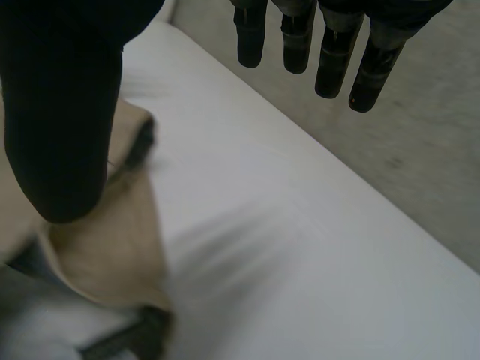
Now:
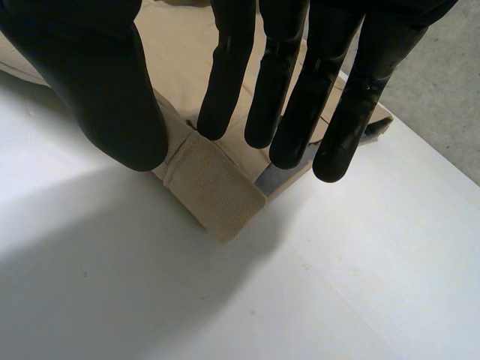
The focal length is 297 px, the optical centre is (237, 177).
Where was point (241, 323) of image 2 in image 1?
out of view
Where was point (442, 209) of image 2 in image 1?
[440, 333]
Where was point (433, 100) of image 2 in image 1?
[435, 198]
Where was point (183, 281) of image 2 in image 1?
out of view
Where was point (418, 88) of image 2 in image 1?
[419, 186]
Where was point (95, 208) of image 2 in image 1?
out of view
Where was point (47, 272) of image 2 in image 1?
out of view
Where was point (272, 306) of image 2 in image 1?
out of view
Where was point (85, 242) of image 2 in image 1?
out of view
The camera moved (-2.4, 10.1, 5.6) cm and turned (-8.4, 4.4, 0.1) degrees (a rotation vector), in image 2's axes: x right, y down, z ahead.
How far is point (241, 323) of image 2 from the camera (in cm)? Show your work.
Match in image 1: out of view, so can't triangulate
Depth ≈ 12.7 cm
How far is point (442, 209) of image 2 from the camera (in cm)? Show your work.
Match in image 1: (440, 333)
Lens distortion: small
With the camera's turn undone = (440, 333) rotated by (8.4, -4.4, -0.1) degrees = (398, 275)
Shift in y = 275 − 209 = 66 px
Pixels from centre = 275 − 177 = 98 px
Depth = (focal length × move down − pixels from centre × move ahead) ÷ shift = (297 × 10.1 − 98 × 5.6) ÷ 66 = (2999.7 − 548.8) ÷ 66 = 2450.9 ÷ 66 = 37.1 cm
